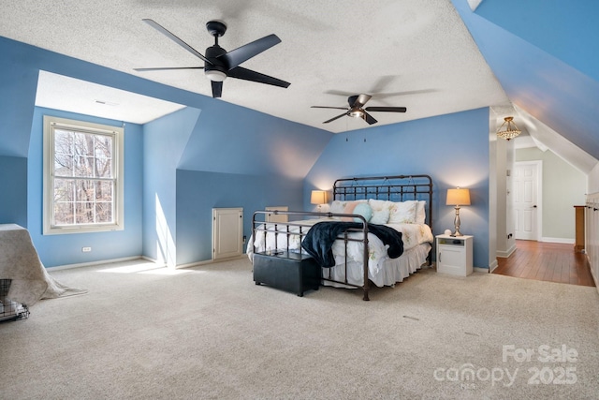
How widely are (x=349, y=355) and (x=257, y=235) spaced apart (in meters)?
2.63

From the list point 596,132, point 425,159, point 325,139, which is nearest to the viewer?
point 596,132

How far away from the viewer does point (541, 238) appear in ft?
26.3

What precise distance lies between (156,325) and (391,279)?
2.68 metres

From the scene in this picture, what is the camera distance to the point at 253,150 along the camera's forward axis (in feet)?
19.2

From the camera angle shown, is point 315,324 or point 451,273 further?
point 451,273

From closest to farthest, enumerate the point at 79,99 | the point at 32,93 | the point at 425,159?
the point at 32,93 < the point at 79,99 < the point at 425,159

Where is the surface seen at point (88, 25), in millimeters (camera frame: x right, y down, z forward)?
(-1811, -1493, 2648)

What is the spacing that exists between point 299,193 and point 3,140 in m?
5.18

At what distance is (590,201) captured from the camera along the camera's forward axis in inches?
193

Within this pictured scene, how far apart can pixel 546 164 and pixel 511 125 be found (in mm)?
3303

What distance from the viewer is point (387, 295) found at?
3.65 metres

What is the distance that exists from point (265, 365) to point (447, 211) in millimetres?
4240

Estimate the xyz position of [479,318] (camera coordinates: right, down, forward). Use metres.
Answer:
(1.72, 1.13, 2.95)

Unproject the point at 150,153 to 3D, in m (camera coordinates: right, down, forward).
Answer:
(-2.78, -0.87, 5.75)

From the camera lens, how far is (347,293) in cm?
372

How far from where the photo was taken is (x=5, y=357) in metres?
2.28

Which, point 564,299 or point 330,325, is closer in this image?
point 330,325

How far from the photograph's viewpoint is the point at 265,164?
20.8 feet

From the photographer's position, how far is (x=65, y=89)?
3.89m

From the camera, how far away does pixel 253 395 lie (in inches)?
71.7

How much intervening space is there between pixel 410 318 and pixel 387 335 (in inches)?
18.6
